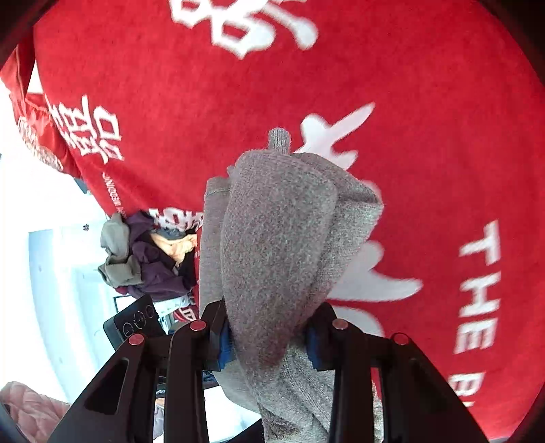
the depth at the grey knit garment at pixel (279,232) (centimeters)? Close to 9.0 centimeters.
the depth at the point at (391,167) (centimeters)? Close to 16.7 centimeters.
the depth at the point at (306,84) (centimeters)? Close to 21.0 centimeters.
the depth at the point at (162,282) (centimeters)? Close to 95.5 centimeters.
